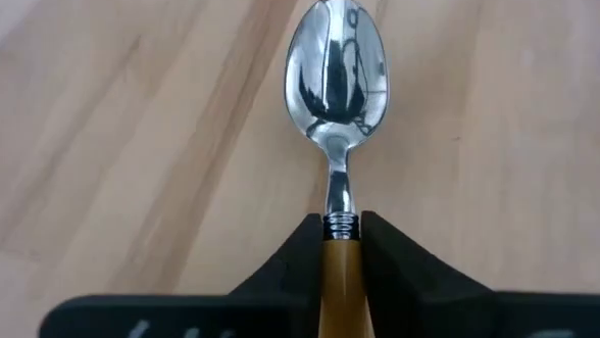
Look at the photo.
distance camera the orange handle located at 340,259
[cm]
8.9 centimeters
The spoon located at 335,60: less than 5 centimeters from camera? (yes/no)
no
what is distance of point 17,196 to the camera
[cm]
13.5 centimeters
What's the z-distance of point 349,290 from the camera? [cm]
8.6 centimeters
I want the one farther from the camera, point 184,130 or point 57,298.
point 184,130
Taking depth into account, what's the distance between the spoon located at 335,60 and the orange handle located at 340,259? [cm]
6.7 centimeters
